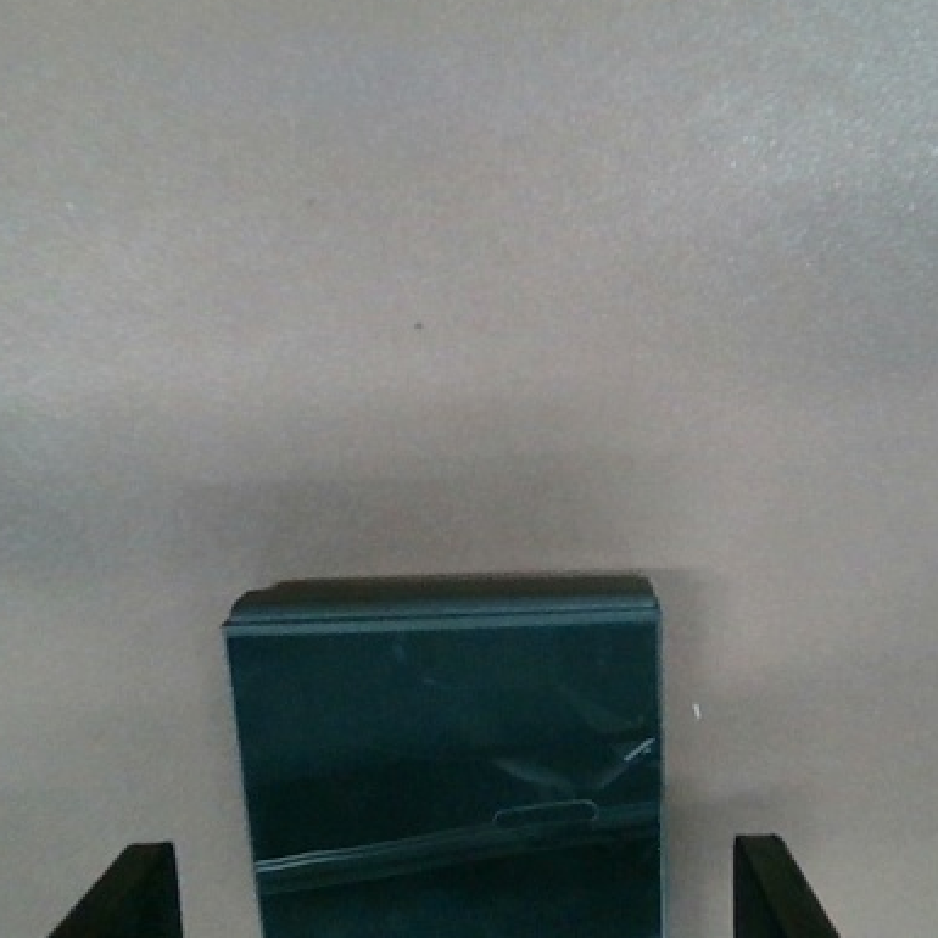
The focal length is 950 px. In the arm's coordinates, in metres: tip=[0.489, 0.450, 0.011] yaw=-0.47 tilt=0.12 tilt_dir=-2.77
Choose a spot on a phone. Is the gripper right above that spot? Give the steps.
Phone: pixel (444, 810)
Spot straight below the gripper: (457, 856)
Offset right in the image ≈ -0.001 m
Offset up in the image ≈ 0.012 m
Image right, in the arm's axes = (cos(yaw), sin(yaw)) = (cos(-0.47), sin(-0.47)) = (0.892, -0.453)
Image up, in the arm's axes = (-sin(yaw), cos(yaw)) = (0.453, 0.892)
Move = offset right × image right + offset up × image up = -0.001 × (0.892, -0.453) + 0.012 × (0.453, 0.892) = (0.005, 0.011) m
New position = tip + move = (0.489, 0.450) + (0.005, 0.011) = (0.494, 0.461) m
Distance to move = √(0.005² + 0.011²) = 0.012 m
Lined up (within 0.02 m)? 0.012 < 0.02, so yes
